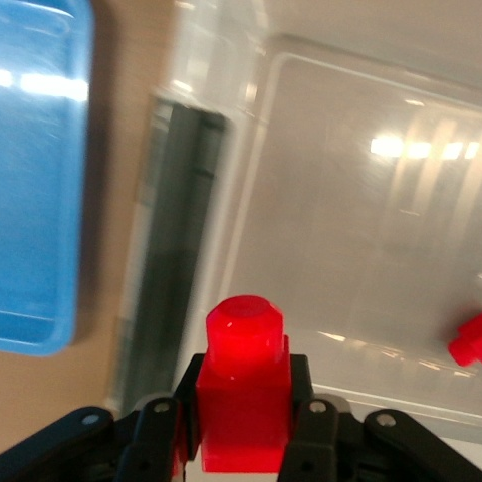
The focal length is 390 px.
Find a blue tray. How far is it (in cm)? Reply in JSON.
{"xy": [19, 54], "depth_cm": 32.2}
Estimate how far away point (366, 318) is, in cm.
39.0
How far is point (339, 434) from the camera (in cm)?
11.1
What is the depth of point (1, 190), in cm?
35.0
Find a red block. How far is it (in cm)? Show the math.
Pixel: (244, 387)
Edges: (196, 385), (290, 383)
Span in pixels = √((290 − 196)² + (385 − 383)²) = 94 px
True span ≈ 3.1 cm
Distance from the camera = focal length × true span ÷ span in pixels = 390 × 3.1 ÷ 94 = 12.9 cm
